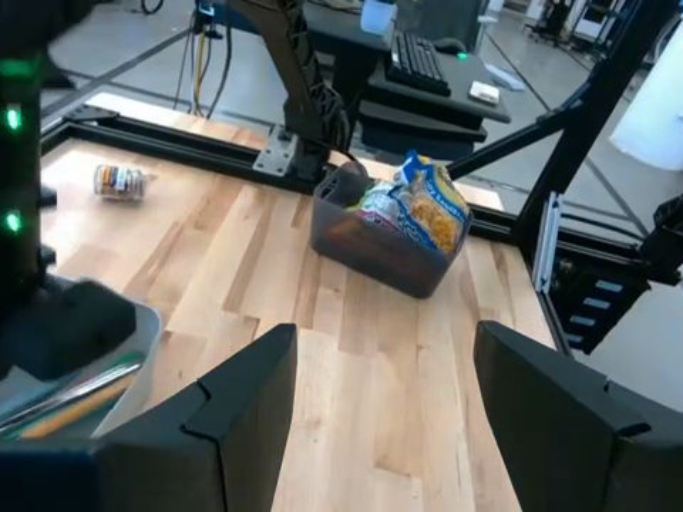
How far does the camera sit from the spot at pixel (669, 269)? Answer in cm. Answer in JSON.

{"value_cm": 76.0}

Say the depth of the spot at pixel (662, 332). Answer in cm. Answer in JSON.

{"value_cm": 219.4}

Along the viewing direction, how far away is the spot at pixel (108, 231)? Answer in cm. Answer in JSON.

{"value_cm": 55.7}

